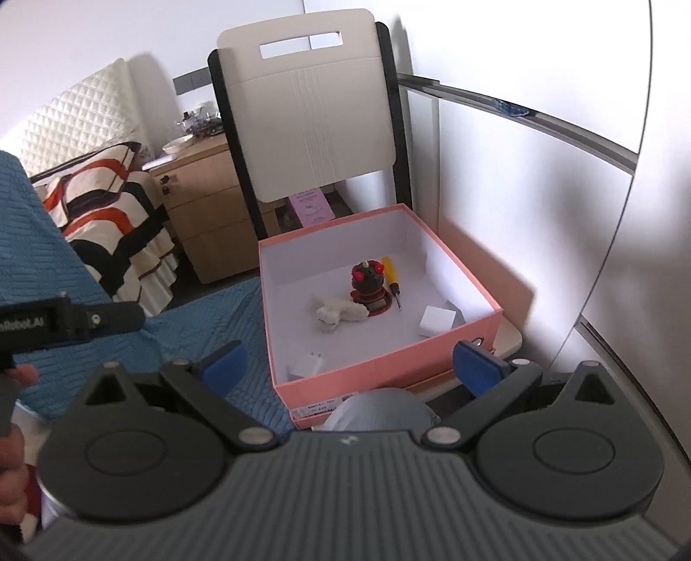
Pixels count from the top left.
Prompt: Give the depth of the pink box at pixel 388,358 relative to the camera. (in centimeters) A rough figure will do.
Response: Maybe 36 cm.

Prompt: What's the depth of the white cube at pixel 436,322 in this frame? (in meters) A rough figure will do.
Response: Depth: 0.50 m.

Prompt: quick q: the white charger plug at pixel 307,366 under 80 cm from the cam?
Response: yes

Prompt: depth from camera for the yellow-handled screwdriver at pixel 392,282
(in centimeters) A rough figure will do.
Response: I'd say 60 cm.

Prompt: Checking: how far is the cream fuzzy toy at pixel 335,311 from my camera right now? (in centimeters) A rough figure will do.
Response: I'd say 54 cm.

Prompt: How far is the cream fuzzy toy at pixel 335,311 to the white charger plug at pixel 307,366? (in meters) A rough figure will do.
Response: Roughly 0.11 m in a straight line.

